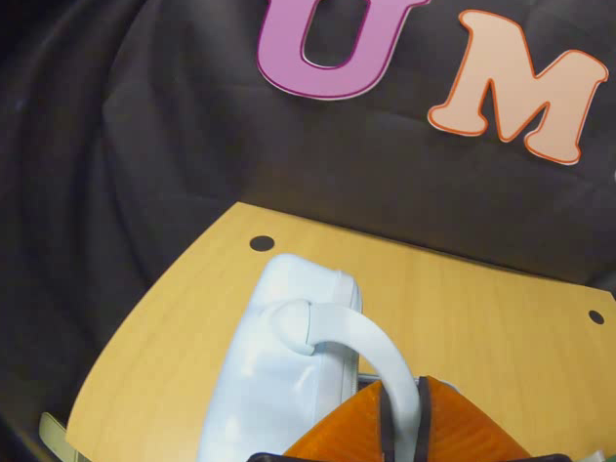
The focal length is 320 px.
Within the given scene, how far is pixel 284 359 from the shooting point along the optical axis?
15.4 centimetres

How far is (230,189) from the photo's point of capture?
0.777 metres

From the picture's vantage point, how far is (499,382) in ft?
1.267

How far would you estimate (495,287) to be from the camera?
0.592 m

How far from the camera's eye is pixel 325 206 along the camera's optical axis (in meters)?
0.716

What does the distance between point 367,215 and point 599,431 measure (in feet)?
2.332

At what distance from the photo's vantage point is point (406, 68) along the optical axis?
47.3 cm

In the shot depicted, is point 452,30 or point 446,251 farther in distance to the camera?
point 446,251

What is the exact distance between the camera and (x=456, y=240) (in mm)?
649

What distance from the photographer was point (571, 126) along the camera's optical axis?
41.1 centimetres

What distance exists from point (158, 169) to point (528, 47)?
912 millimetres

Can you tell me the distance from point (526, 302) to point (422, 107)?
526 mm

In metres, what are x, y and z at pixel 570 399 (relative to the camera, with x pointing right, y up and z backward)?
(0.433, -0.345, -0.325)

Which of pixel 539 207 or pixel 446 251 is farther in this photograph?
pixel 446 251

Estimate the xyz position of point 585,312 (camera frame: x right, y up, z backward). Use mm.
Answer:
(658, -224, -511)

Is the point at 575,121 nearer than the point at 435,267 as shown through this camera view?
Yes

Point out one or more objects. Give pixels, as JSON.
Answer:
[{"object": "suitcase", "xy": [275, 384]}]

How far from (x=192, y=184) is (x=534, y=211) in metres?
0.837
